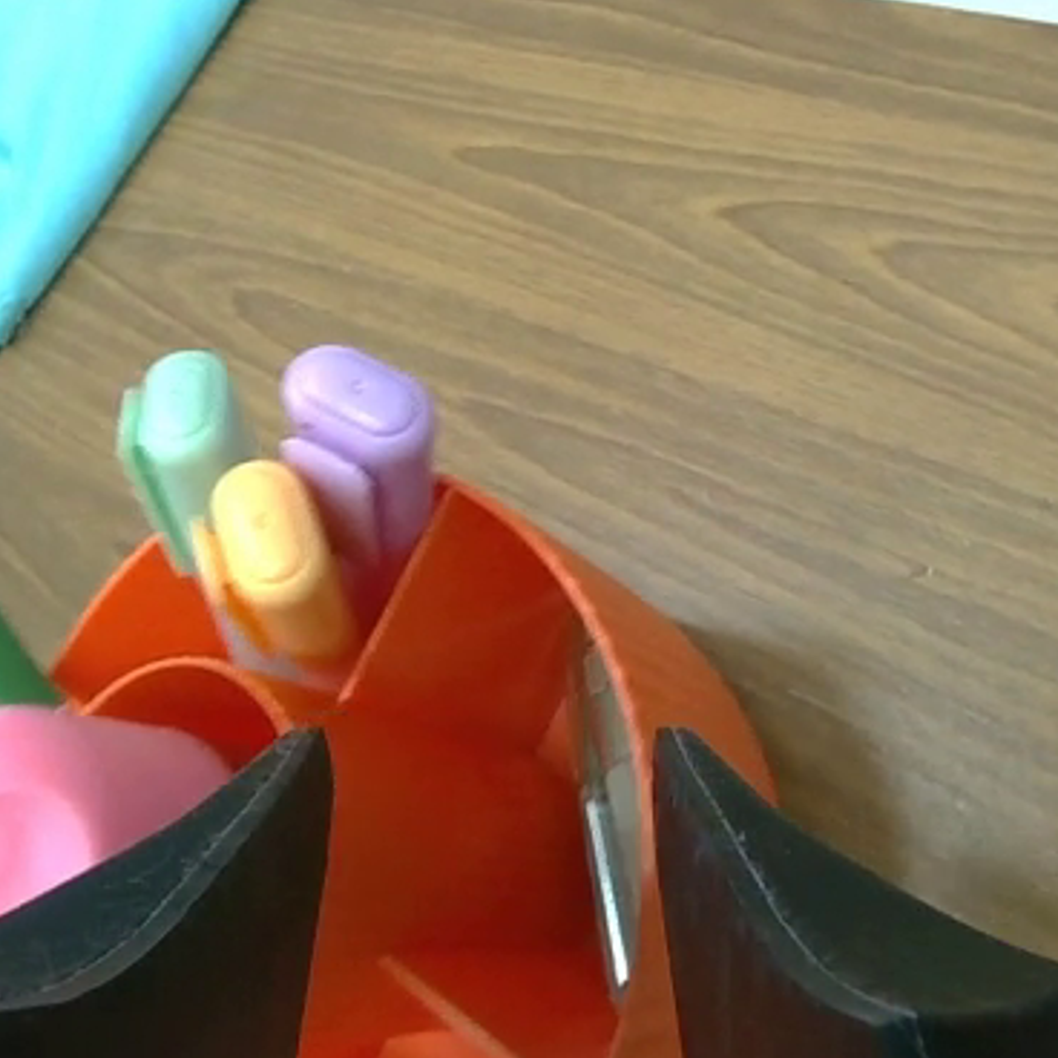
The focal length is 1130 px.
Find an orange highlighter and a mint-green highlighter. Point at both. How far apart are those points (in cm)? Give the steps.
Orange highlighter: at (260, 544), depth ≈ 16.2 cm
Mint-green highlighter: at (185, 435), depth ≈ 17.8 cm
Gap in the image plane ≈ 2.4 cm
Depth gap = 17.8 - 16.2 = 1.6 cm
Straight-line distance = √(gap in the image plane² + depth gap²) = √(2.4² + 1.6²) = 2.9 cm
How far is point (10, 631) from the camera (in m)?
0.22
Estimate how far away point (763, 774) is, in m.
0.22
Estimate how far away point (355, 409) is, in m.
0.16
